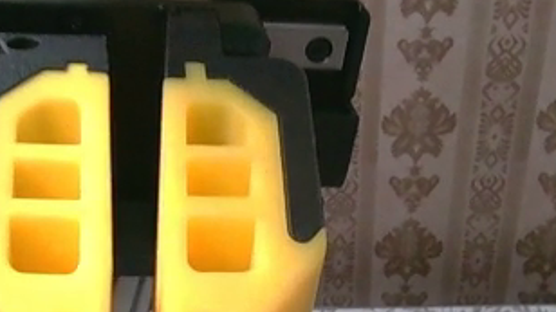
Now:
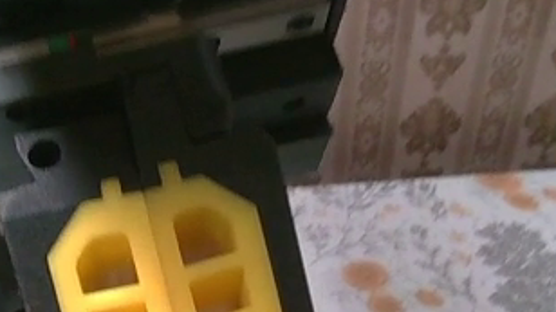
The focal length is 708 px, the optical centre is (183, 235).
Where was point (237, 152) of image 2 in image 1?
moved
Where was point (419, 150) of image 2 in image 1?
[538, 272]
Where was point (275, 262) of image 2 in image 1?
moved
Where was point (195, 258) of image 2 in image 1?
moved
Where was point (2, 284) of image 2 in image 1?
out of view
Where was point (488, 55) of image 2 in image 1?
out of view
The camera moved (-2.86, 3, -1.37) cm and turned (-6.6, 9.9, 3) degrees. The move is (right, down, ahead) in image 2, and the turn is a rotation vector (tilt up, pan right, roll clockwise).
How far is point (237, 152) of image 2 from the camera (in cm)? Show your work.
Same point in image 1: it moved, so can't triangulate
Estimated depth ~ 12.8 cm
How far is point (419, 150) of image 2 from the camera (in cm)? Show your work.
Same point in image 1: (538, 272)
Lens distortion: small
Corrected for the turn = (538, 272) rotated by (6.6, -9.9, -3) degrees = (396, 176)
Parallax in y = 176 - 150 = 26 px
Pixels from centre = 176 - 235 = -59 px
Depth = (focal length * move down - pixels from centre * move ahead) / parallax = (708 * 3 - (-59) * (-1.37)) / 26 = (2124 - 80.83) / 26 = 2043.17 / 26 = 78.6 cm
